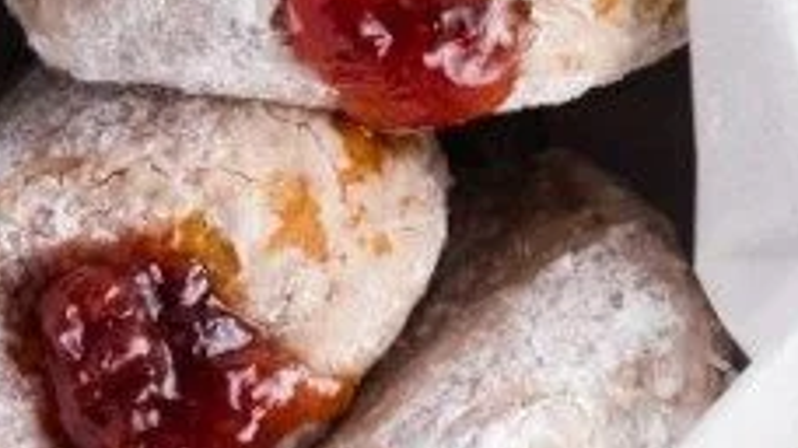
<question>Where along the depth axis is the red jam dollop located at 162,365, counting from the camera?
1: 22 centimeters
2: 152 centimeters
3: 80 centimeters
4: 42 centimeters</question>
<answer>4</answer>
